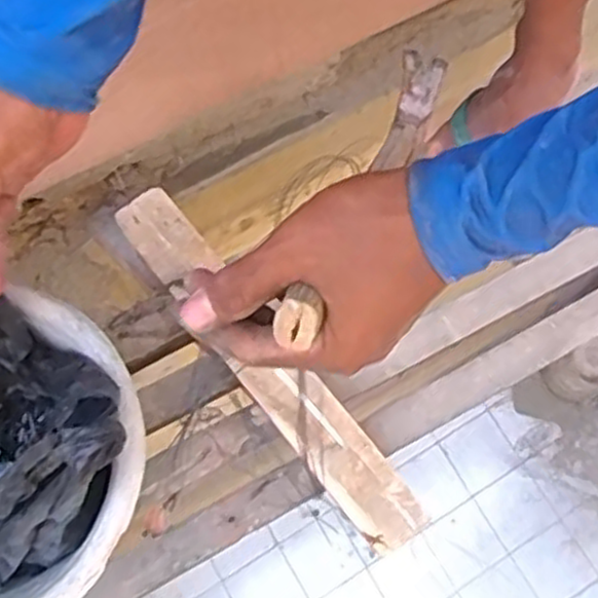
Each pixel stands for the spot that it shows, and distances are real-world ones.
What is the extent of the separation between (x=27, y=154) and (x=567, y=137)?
24.3 cm

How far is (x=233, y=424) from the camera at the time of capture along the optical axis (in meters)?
0.737

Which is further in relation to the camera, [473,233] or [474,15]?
[474,15]

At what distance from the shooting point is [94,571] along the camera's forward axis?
56.0cm

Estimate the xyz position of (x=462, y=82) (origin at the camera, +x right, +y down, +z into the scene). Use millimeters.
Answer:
(245, -323, 1134)

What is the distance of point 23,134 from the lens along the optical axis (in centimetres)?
35.6

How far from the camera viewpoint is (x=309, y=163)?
1.095 m

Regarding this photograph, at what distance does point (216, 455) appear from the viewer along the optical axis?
730mm

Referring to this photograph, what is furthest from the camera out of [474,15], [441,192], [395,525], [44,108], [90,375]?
[474,15]

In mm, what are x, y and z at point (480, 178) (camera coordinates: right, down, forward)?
(73, -49, 310)

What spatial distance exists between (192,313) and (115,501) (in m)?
0.263

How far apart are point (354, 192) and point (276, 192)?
0.806 meters

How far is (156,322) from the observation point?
0.758 meters

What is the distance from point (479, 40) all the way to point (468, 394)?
0.581 meters

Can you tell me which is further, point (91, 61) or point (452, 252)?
point (91, 61)

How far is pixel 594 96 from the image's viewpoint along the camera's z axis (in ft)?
1.025

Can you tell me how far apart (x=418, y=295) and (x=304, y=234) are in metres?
0.057

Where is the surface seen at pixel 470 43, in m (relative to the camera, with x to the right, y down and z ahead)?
(0.245, -0.366, 1.085)

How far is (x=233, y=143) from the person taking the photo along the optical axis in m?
0.928

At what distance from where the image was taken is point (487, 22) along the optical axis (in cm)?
106.2

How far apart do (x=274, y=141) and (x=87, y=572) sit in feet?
1.963

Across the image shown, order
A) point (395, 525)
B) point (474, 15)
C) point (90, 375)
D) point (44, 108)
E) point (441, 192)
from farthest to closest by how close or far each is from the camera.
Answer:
point (474, 15), point (395, 525), point (90, 375), point (44, 108), point (441, 192)

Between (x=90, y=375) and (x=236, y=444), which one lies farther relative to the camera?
(x=236, y=444)
